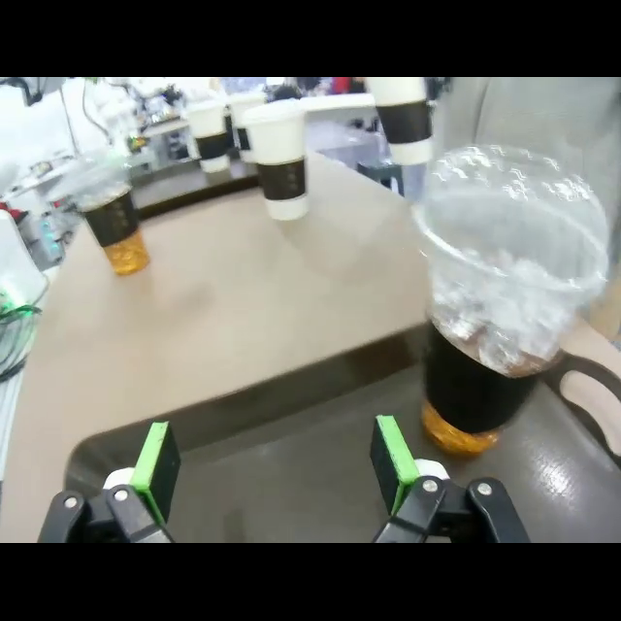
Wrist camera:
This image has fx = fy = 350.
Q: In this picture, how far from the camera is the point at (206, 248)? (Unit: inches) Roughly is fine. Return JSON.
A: {"answer_in": 18}
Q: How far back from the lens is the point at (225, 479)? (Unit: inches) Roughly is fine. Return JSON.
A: {"answer_in": 8}
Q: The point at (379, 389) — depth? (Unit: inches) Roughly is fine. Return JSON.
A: {"answer_in": 10}
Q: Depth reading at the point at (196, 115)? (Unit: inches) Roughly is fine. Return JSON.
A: {"answer_in": 25}
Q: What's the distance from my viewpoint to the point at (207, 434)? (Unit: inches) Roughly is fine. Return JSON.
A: {"answer_in": 9}
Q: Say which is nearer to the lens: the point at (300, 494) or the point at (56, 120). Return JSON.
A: {"answer": "point at (300, 494)"}
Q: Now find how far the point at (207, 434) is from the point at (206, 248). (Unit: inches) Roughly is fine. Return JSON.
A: {"answer_in": 12}
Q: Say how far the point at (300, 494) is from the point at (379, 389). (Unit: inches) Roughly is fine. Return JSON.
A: {"answer_in": 4}
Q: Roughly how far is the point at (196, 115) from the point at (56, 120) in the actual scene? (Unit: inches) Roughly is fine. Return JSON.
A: {"answer_in": 80}
